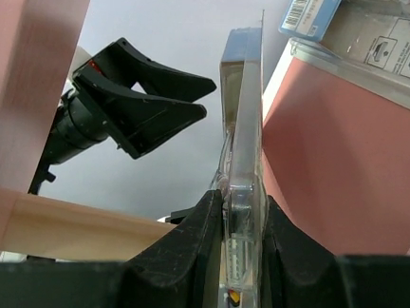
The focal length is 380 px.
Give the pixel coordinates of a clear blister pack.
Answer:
(243, 110)

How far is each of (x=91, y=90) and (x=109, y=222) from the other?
0.188 metres

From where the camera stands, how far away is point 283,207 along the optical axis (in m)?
0.237

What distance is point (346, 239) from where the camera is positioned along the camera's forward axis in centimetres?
17.7

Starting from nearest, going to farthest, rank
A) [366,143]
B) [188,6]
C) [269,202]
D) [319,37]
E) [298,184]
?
[269,202]
[366,143]
[319,37]
[298,184]
[188,6]

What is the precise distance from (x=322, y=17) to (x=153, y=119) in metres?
0.203

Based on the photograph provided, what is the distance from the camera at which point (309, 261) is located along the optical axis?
76 mm

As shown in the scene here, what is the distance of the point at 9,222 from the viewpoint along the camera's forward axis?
0.617ft

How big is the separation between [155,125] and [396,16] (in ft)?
0.819

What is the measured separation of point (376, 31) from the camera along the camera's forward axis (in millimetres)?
194

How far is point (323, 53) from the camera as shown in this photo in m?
0.234

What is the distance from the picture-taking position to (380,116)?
0.588 ft

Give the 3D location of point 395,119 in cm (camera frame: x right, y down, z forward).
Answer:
(9.0, -1.6, 16.9)

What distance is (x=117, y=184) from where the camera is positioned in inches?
35.00

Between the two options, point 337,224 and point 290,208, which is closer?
point 337,224

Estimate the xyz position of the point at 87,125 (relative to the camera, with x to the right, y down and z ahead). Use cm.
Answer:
(-12.2, -2.9, 40.3)

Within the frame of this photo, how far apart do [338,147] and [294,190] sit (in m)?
0.045

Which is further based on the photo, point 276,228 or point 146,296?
point 276,228
